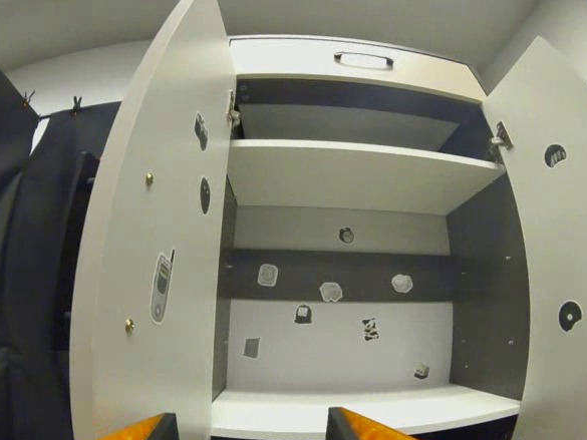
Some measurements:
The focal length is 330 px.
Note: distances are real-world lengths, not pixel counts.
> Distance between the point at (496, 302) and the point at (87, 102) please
1525 millimetres.
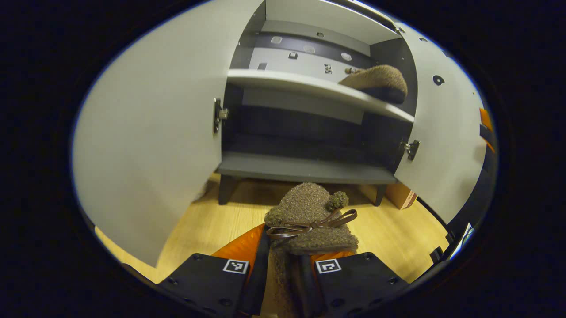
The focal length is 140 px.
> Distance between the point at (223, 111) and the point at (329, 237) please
247 millimetres.
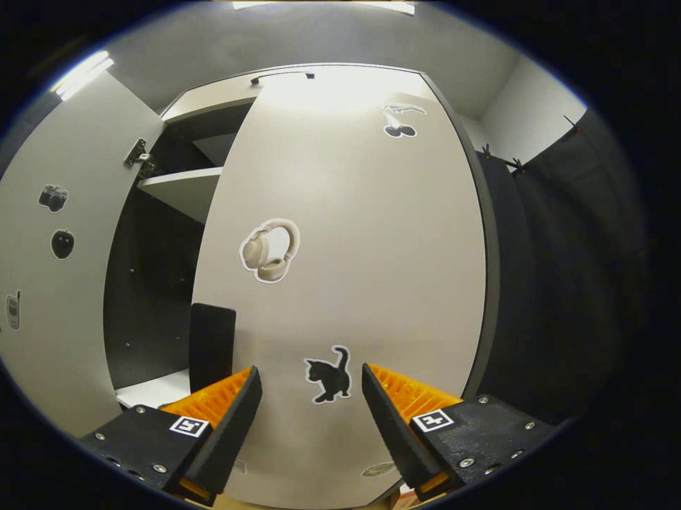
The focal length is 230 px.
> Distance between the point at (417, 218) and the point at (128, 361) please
525 millimetres.
